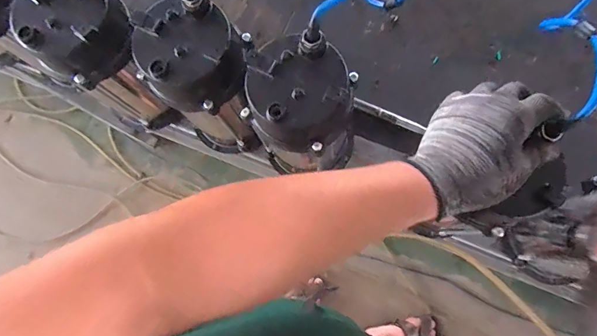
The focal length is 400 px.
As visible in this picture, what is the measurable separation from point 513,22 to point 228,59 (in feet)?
1.74

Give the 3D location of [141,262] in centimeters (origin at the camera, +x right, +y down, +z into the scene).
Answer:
(-9.1, 5.5, 23.7)

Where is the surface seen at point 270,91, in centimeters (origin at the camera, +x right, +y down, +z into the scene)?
(-2.9, -8.2, 42.0)

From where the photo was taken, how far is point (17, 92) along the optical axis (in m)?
1.48

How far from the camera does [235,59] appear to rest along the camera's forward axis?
46.7 centimetres

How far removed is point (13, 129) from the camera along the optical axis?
154.5cm

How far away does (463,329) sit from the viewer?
1.25 meters

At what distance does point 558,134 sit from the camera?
1.236 feet

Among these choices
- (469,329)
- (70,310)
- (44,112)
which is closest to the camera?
(70,310)

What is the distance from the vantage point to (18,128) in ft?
5.10

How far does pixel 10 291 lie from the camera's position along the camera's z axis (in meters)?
0.22

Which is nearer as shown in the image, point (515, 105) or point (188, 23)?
point (515, 105)

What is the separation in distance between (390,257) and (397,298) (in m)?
0.14

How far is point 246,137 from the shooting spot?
0.63 m

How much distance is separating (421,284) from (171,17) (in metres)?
1.21

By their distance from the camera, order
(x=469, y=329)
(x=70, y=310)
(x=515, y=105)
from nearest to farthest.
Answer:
(x=70, y=310), (x=515, y=105), (x=469, y=329)

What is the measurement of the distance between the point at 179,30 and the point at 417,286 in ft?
3.94

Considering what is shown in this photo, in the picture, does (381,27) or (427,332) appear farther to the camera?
(427,332)

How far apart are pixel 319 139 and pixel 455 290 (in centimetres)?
107.0

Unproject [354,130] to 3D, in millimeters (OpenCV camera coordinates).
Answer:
(92, -62, 643)

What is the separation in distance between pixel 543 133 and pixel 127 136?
131.9cm

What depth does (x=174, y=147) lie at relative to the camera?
1.48 metres
